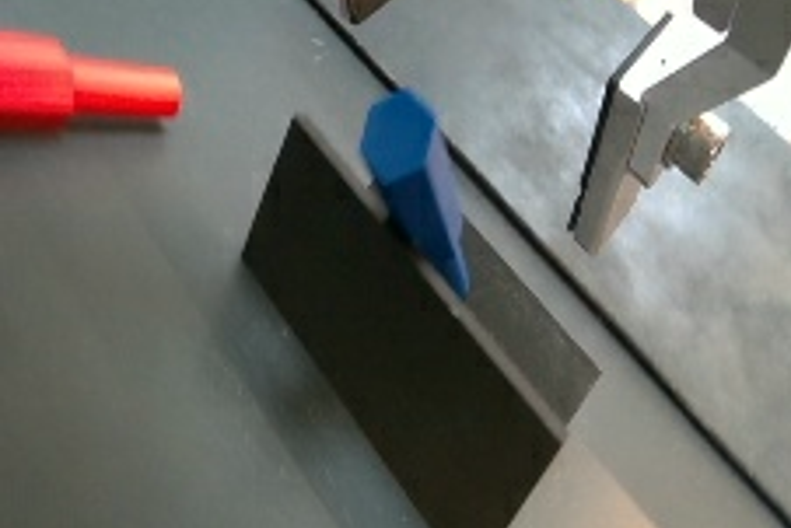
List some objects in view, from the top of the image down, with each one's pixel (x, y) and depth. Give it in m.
red plastic marker: [43, 85]; 0.180 m
blue hexagonal peg: [404, 148]; 0.150 m

